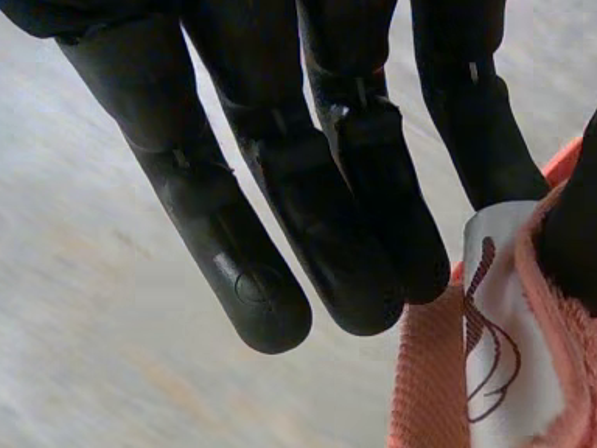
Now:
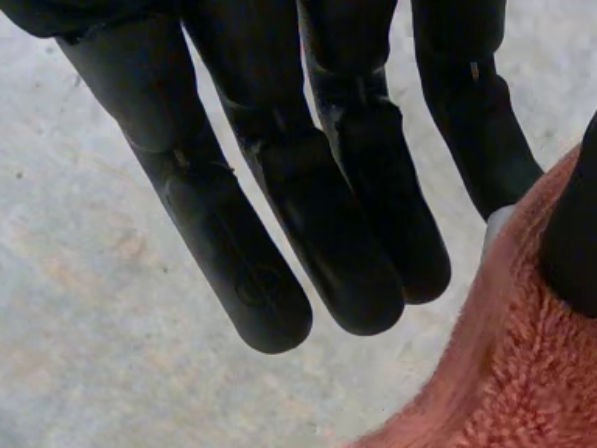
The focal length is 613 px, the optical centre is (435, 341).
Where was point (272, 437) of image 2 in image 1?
out of view
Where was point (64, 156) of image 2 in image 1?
[332, 343]
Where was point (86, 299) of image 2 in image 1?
out of view
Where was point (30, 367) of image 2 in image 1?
out of view
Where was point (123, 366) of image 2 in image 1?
out of view
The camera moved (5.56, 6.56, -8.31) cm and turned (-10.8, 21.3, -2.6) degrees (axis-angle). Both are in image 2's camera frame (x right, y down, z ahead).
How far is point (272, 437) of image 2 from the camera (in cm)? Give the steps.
In image 1: out of view, so can't triangulate
Depth ~ 61.3 cm
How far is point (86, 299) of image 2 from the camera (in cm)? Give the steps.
In image 1: out of view, so can't triangulate
Depth ~ 56.5 cm
